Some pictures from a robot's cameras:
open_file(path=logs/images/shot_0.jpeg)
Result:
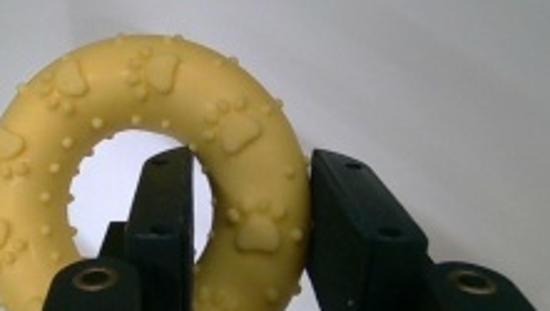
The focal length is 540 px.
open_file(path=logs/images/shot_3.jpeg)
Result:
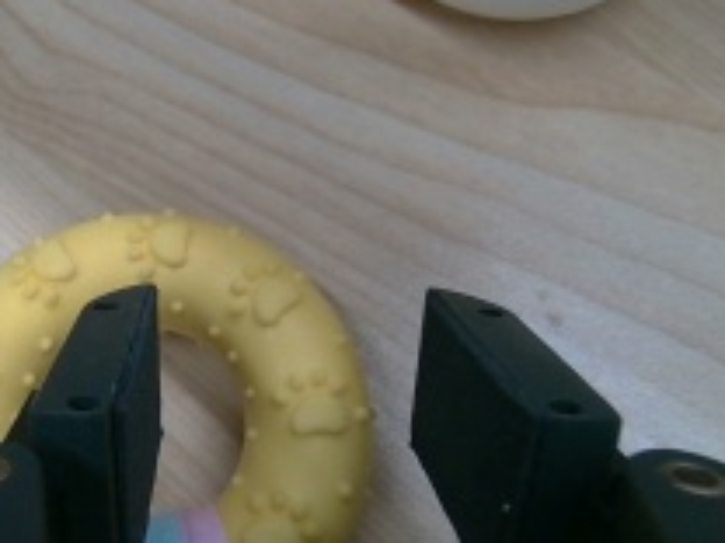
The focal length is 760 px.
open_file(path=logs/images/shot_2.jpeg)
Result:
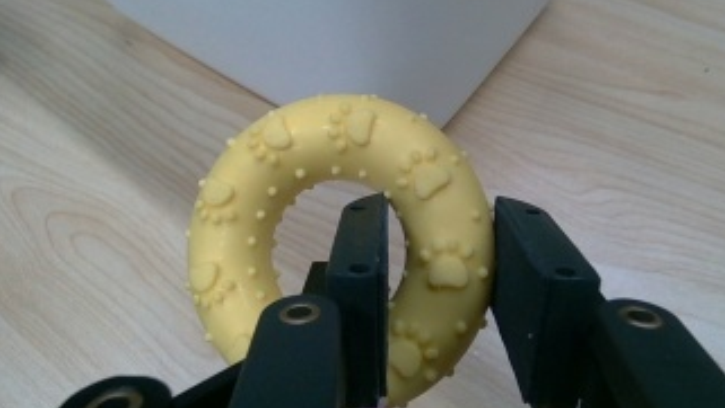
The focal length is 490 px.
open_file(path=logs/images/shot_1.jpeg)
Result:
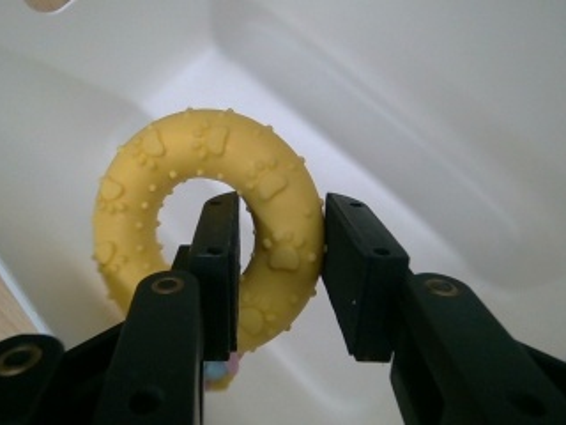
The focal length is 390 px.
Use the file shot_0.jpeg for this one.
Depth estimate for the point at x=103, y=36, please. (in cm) 29.8
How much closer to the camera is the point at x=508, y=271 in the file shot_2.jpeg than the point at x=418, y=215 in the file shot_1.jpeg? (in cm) 14.1
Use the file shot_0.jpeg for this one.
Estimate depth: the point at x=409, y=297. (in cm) 7.7
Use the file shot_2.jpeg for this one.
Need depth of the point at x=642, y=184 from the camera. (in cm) 21.7
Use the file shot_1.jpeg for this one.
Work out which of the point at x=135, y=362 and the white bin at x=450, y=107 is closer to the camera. point at x=135, y=362
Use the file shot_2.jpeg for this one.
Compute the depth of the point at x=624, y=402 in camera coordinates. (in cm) 5.8
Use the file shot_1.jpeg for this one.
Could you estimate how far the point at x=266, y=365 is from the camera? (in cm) 21.1
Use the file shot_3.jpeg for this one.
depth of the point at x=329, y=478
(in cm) 10.2
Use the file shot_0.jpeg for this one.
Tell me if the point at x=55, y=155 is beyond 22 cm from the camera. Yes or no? no
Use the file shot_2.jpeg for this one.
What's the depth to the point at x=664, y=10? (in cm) 26.6
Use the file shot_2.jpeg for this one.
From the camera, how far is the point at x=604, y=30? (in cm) 26.6
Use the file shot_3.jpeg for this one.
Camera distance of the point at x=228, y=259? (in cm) 11.2
